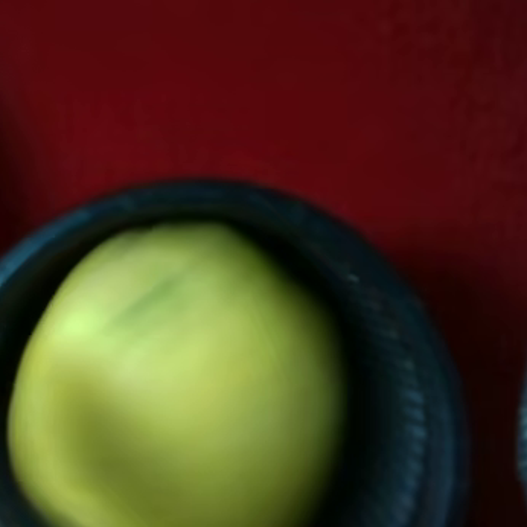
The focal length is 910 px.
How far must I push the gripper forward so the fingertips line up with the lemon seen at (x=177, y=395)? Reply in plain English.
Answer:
Along the gripper's pointing direction, the lemon seen at (x=177, y=395) lies ahead of the fingertips by 26 mm.
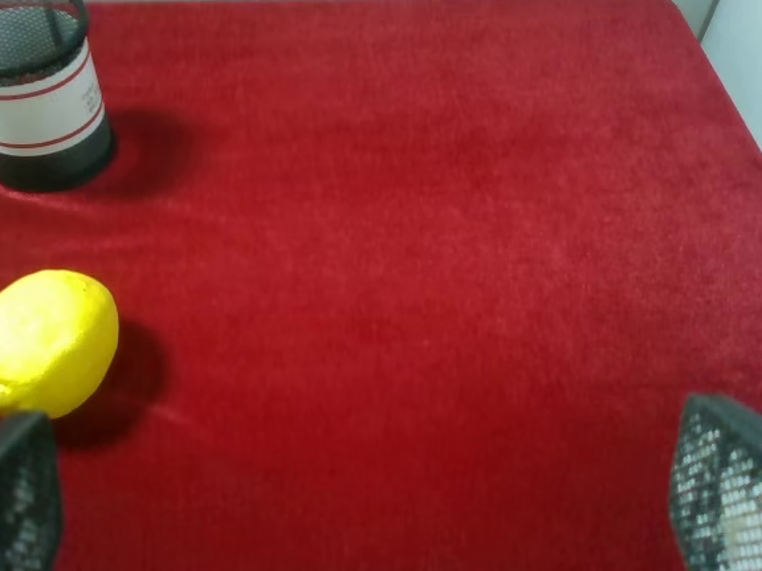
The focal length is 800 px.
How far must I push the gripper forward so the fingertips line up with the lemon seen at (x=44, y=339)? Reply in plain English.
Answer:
Along the gripper's pointing direction, the lemon seen at (x=44, y=339) lies ahead of the fingertips by 231 mm.
